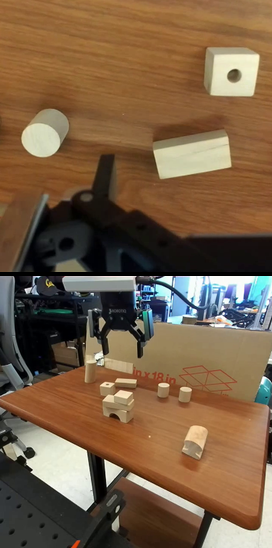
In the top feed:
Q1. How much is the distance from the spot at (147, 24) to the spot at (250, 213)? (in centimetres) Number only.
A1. 20.1

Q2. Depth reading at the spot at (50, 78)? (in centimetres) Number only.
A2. 25.2

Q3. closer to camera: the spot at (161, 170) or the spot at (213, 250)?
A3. spot at (213, 250)

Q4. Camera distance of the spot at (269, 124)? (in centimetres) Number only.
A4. 25.9

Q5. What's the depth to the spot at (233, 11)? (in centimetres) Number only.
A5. 22.3

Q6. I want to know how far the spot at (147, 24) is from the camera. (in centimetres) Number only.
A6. 22.9

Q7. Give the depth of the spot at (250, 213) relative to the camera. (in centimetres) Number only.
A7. 30.1

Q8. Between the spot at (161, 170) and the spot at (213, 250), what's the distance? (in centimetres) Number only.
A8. 17.1

